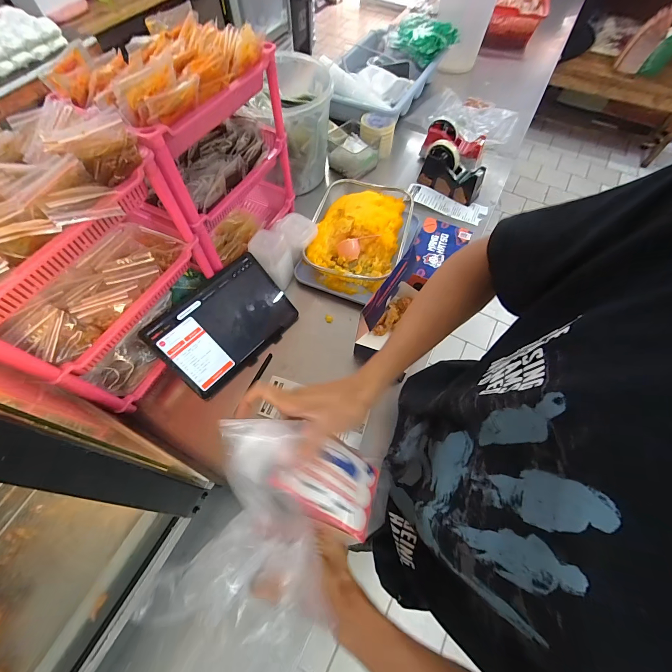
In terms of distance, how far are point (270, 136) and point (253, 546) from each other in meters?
0.69

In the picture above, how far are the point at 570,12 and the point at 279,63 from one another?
1.51m

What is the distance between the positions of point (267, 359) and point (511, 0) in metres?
1.69

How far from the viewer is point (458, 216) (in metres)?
0.83

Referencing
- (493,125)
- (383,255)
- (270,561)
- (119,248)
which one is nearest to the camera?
(270,561)

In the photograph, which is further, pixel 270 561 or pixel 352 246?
pixel 352 246

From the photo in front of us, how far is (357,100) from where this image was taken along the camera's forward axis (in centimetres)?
93.0

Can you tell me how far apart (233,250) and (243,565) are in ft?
1.80

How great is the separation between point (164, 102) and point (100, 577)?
0.57 meters

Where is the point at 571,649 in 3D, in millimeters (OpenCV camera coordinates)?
(145, 194, 197)

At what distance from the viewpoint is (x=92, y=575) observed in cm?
36.2

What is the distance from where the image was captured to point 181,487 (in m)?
0.36

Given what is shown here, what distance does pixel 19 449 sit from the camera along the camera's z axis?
0.22 metres

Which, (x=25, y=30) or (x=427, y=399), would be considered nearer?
(x=427, y=399)

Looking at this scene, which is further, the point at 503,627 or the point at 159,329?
the point at 159,329

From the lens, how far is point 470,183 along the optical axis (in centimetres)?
80.5

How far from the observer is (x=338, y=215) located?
76.1 centimetres

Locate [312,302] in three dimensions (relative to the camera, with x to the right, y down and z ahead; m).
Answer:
(-0.052, -0.074, 0.700)

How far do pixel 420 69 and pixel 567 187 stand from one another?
5.434 feet

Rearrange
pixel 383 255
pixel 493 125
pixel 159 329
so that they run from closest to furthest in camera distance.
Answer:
pixel 159 329 < pixel 383 255 < pixel 493 125

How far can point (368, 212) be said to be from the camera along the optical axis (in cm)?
75.4

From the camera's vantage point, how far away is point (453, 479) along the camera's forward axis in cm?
33.6

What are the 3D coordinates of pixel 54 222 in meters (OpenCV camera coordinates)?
(-0.296, -0.120, 0.335)
